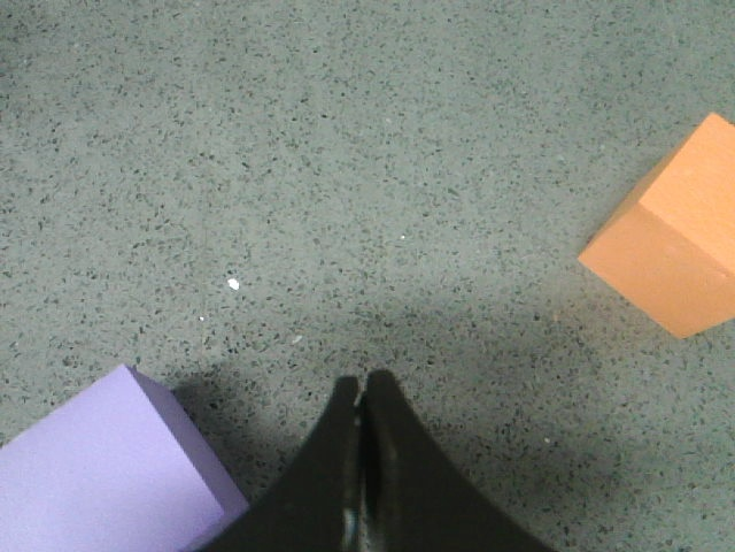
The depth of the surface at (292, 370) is 0.250 m.
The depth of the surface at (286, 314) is 0.259 m.
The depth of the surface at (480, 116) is 0.306 m.
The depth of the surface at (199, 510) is 0.173 m.
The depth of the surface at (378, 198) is 0.284 m.
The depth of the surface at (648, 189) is 0.224 m.
